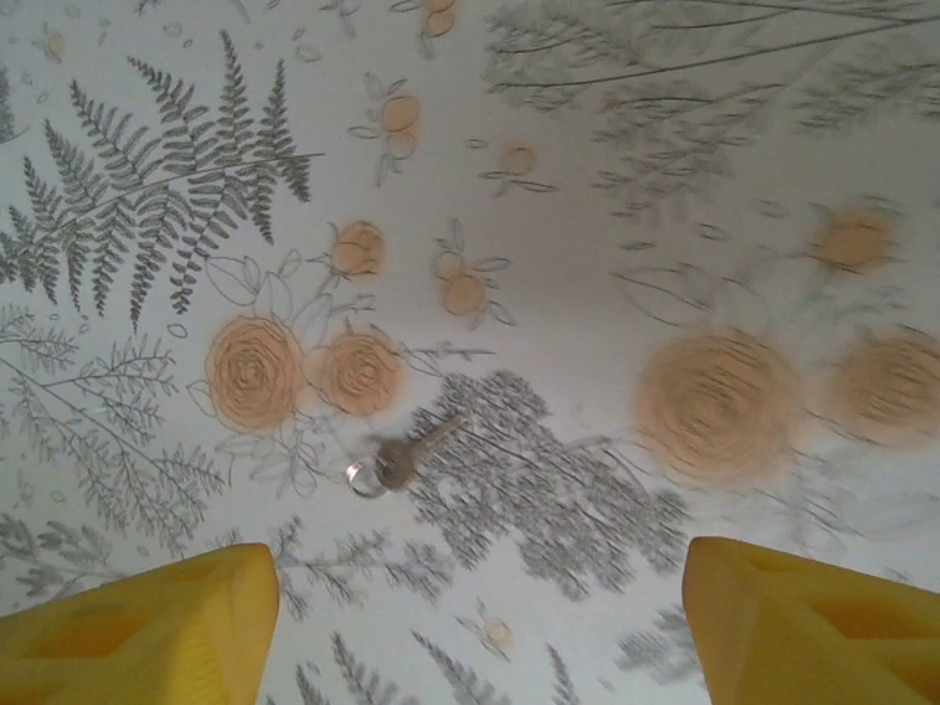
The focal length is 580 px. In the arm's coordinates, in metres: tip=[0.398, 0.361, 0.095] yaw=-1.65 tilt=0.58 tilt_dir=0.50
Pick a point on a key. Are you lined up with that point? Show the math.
Key: pixel (400, 456)
Where the gripper would land: (567, 485)
Offset right in the picture ~ -0.053 m
Offset up in the picture ~ 0.007 m
Picture right, in the arm's axes = (cos(yaw), sin(yaw)) = (cos(-1.65), sin(-1.65)) = (-0.079, -0.997)
Picture up, in the arm's axes = (-sin(yaw), cos(yaw)) = (0.997, -0.079)
Move = offset right * picture right + offset up * picture up = -0.053 * (-0.079, -0.997) + 0.007 * (0.997, -0.079) = (0.011, 0.052) m
Target = tip + move = (0.398, 0.361) + (0.011, 0.052) = (0.409, 0.413) m
Distance to move = sqrt(0.011**2 + 0.052**2) = 0.053 m
Lined up (within 0.02 m)? 0.053 >= 0.02, so no
